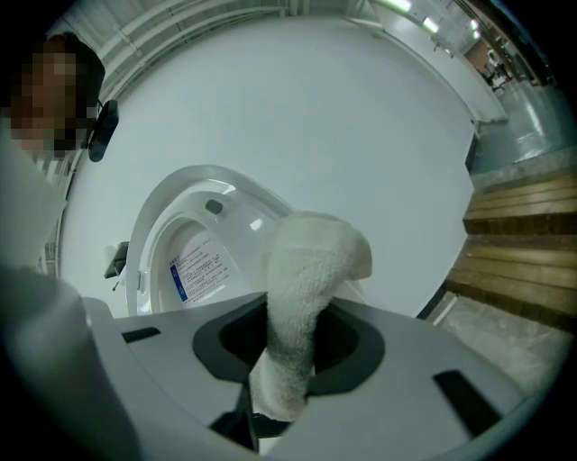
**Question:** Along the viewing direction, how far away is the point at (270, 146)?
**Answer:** roughly 303 millimeters

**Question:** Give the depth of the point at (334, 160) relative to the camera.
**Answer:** roughly 280 millimeters

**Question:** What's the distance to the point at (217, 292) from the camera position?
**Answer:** roughly 217 millimeters

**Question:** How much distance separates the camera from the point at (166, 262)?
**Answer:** roughly 236 millimeters

